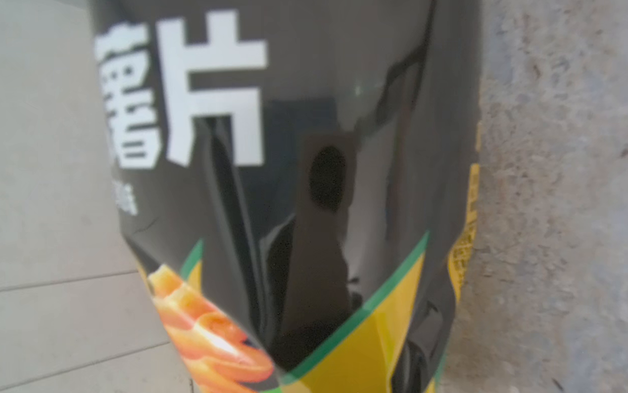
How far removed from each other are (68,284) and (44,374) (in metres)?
0.032

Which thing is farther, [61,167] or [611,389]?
[61,167]

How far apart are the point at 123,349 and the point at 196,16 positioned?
15.1 cm

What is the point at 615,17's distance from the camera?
2.87 inches

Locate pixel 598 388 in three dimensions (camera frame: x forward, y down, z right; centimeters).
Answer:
(7.3, 4.6, 7.3)

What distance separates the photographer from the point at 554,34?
0.083m

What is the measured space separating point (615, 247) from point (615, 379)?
3.1 cm

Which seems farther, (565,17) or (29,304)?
(29,304)

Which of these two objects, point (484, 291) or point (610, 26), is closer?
point (610, 26)

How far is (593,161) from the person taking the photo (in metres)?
0.076

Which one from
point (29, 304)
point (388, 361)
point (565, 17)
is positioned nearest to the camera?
point (388, 361)

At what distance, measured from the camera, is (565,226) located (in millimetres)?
80

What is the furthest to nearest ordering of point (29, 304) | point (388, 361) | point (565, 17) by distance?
point (29, 304) → point (565, 17) → point (388, 361)

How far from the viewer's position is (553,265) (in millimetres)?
82

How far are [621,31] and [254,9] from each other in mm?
83

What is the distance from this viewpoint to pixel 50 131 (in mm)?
154

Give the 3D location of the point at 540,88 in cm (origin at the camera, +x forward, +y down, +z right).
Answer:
(8.5, -2.7, 6.1)

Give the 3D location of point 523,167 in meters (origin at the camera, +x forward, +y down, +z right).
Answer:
(0.089, -0.008, 0.059)

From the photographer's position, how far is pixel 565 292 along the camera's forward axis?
80mm

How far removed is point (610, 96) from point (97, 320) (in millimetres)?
194

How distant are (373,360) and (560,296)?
6.0 centimetres

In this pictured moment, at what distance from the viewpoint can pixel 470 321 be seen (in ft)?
0.331

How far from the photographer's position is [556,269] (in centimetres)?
8.2
